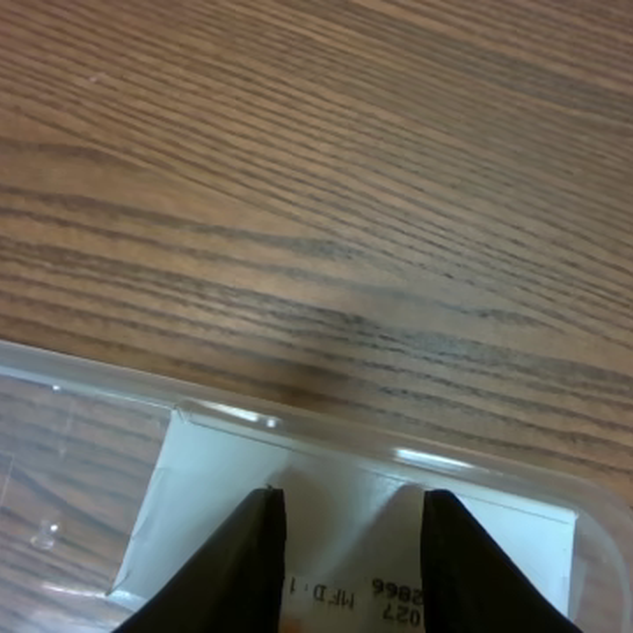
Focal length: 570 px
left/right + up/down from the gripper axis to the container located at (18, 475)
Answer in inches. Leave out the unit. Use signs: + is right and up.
[-4.7, -2.7]

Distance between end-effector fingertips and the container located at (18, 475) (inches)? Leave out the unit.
6.5

